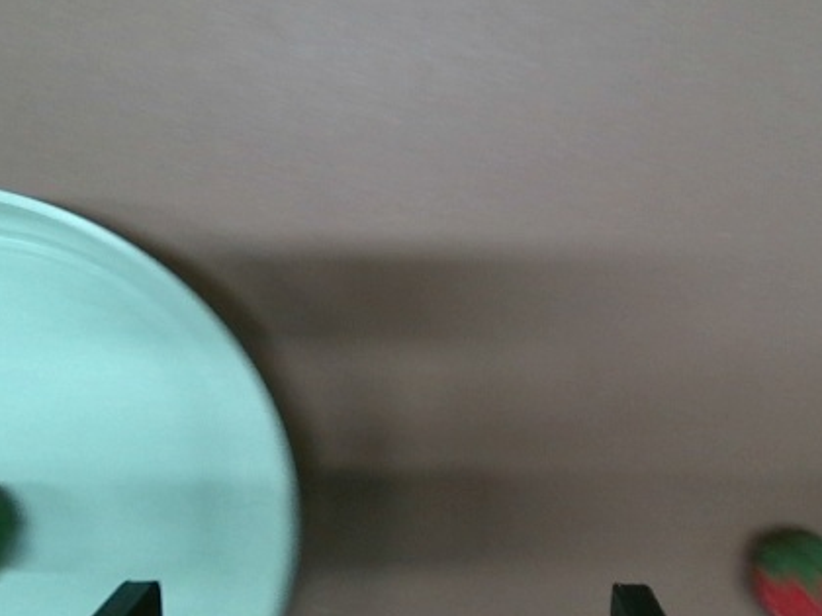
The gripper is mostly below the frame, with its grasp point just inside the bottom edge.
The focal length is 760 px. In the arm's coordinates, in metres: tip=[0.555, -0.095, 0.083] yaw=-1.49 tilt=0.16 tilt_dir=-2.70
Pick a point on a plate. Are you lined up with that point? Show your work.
Plate: at (38, 421)
Where the gripper would land: (389, 437)
Offset right in the image ≈ -0.111 m
Offset up in the image ≈ 0.011 m
Image right, in the arm's axes = (cos(yaw), sin(yaw)) = (cos(-1.49), sin(-1.49)) = (0.081, -0.997)
Image up, in the arm's axes = (-sin(yaw), cos(yaw)) = (0.997, 0.081)
Move = offset right × image right + offset up × image up = -0.111 × (0.081, -0.997) + 0.011 × (0.997, 0.081) = (0.002, 0.112) m
New position = tip + move = (0.555, -0.095) + (0.002, 0.112) = (0.557, 0.017) m
Length of the move = √(0.002² + 0.112²) = 0.112 m
Lined up (within 0.02 m)? 0.112 ≥ 0.02, so no
